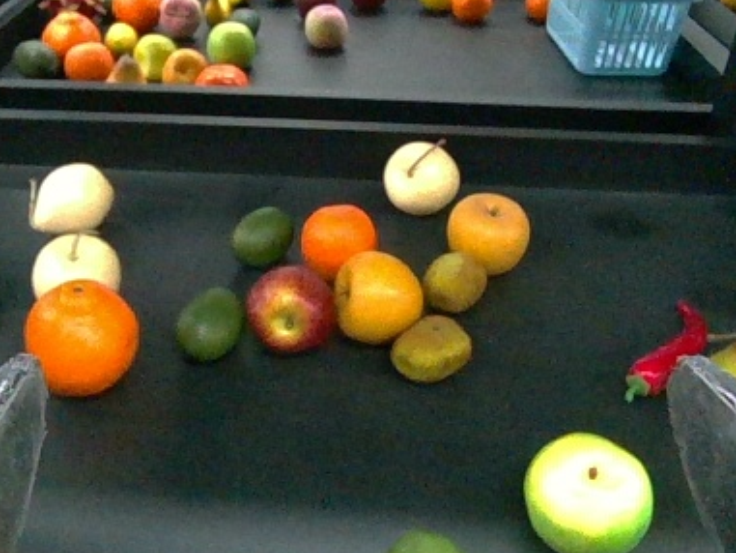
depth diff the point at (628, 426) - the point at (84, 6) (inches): -33.2
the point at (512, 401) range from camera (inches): 27.7
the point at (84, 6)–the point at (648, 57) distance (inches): 43.7
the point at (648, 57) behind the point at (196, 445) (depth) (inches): 28.6
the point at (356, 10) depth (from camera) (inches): 65.5
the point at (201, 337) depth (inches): 27.4
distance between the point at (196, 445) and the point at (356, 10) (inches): 49.8
